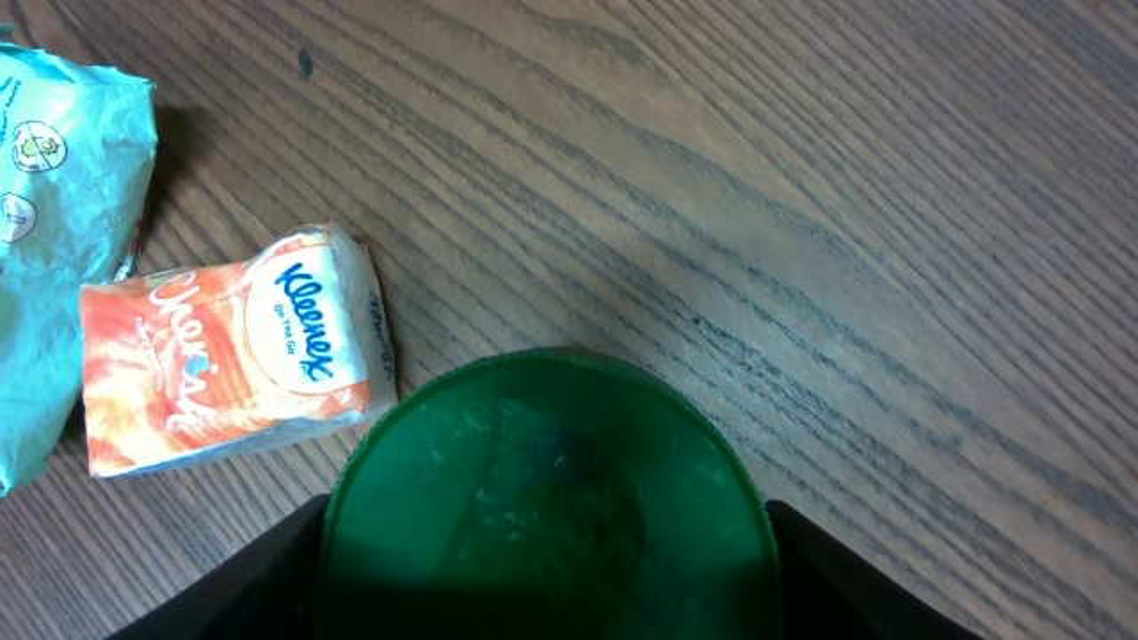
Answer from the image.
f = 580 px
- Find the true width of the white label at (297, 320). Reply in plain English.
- 2.4 cm wide.
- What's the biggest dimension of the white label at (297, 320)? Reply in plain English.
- Around 3.5 cm long.
